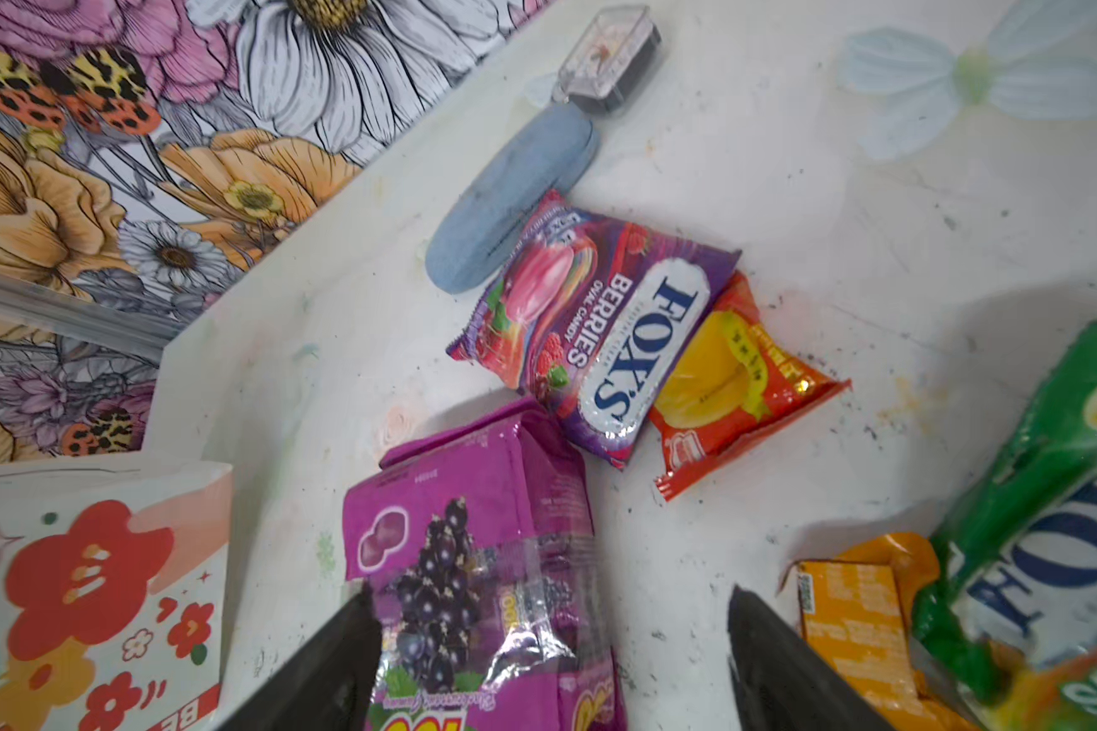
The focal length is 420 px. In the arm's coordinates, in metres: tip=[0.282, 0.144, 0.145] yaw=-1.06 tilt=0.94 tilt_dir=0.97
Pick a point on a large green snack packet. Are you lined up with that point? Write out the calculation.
Large green snack packet: at (1045, 606)
Where the gripper would land if it went straight down: (695, 573)
Offset right in the image ≈ 0.106 m
Offset up in the image ≈ -0.002 m
Image right, in the arm's axes = (cos(yaw), sin(yaw)) = (cos(-1.06), sin(-1.06)) = (0.489, -0.872)
Image up, in the arm's axes = (-sin(yaw), cos(yaw)) = (0.872, 0.489)
Move = offset right × image right + offset up × image up = 0.106 × (0.489, -0.872) + (-0.002) × (0.872, 0.489) = (0.050, -0.093) m
Target = tip + move = (0.282, 0.144) + (0.050, -0.093) = (0.332, 0.051) m
Distance to move = √(0.050² + (-0.093)²) = 0.106 m
Lined up (within 0.02 m)? 0.106 ≥ 0.02, so no
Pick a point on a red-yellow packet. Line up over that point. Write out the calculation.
Red-yellow packet: at (738, 388)
Where the gripper would land if it went straight down: (695, 573)
Offset right in the image ≈ 0.036 m
Offset up in the image ≈ 0.072 m
Image right, in the arm's axes = (cos(yaw), sin(yaw)) = (cos(-1.06), sin(-1.06)) = (0.489, -0.872)
Image up, in the arm's axes = (-sin(yaw), cos(yaw)) = (0.872, 0.489)
Move = offset right × image right + offset up × image up = 0.036 × (0.489, -0.872) + 0.072 × (0.872, 0.489) = (0.080, 0.004) m
Target = tip + move = (0.282, 0.144) + (0.080, 0.004) = (0.362, 0.148) m
Distance to move = √(0.080² + 0.004²) = 0.080 m
Already lined up (within 0.02 m)? 0.080 ≥ 0.02, so no
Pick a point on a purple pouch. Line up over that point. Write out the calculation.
Purple pouch: at (470, 527)
Where the gripper would land if it went straight down: (695, 573)
Offset right in the image ≈ -0.085 m
Offset up in the image ≈ 0.021 m
Image right, in the arm's axes = (cos(yaw), sin(yaw)) = (cos(-1.06), sin(-1.06)) = (0.489, -0.872)
Image up, in the arm's axes = (-sin(yaw), cos(yaw)) = (0.872, 0.489)
Move = offset right × image right + offset up × image up = -0.085 × (0.489, -0.872) + 0.021 × (0.872, 0.489) = (-0.023, 0.084) m
Target = tip + move = (0.282, 0.144) + (-0.023, 0.084) = (0.259, 0.228) m
Distance to move = √((-0.023)² + 0.084²) = 0.087 m
Already lined up (within 0.02 m)? 0.087 ≥ 0.02, so no
